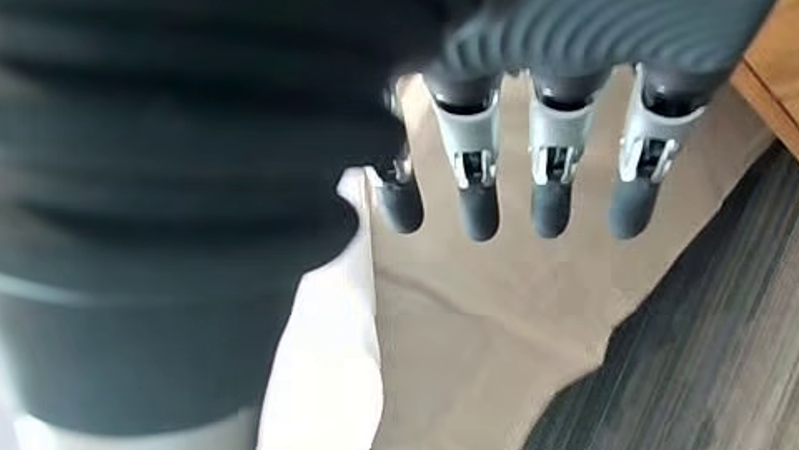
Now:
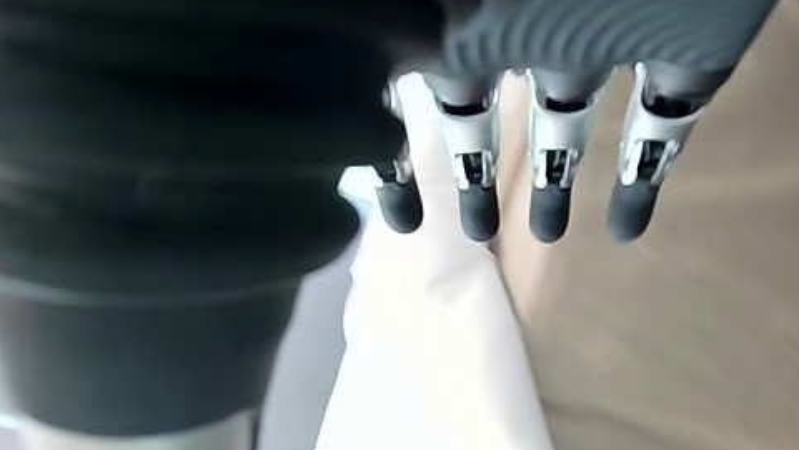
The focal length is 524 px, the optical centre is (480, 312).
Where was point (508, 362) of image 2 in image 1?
hidden
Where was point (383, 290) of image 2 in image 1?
hidden
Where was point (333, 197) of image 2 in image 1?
on the gripper
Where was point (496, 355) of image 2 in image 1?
hidden
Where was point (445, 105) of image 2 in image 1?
on the gripper
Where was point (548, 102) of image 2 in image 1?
on the gripper
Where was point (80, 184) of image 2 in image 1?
on the gripper
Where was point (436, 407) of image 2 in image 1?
hidden
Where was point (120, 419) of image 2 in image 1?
on the gripper
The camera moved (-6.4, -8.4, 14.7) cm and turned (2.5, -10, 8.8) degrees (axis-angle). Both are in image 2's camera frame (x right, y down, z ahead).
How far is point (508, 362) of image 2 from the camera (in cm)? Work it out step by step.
Same point in image 1: hidden, so can't triangulate
Depth by eye ≈ 39.3 cm
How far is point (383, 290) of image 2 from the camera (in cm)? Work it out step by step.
Same point in image 1: hidden, so can't triangulate
Depth by eye ≈ 44.8 cm
